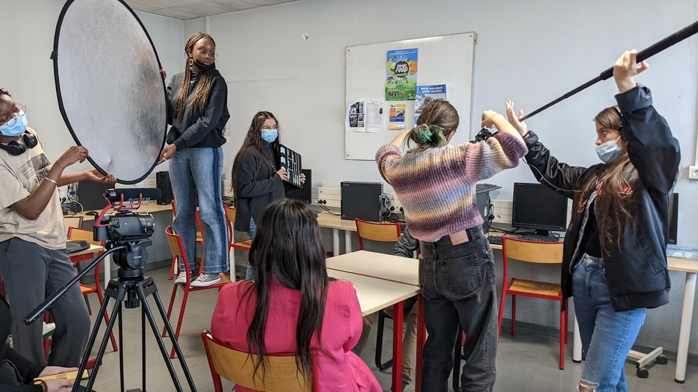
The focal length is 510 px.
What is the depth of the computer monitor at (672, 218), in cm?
319.1
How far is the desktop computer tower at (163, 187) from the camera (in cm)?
539.5
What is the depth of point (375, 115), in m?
4.508
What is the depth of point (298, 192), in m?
4.957
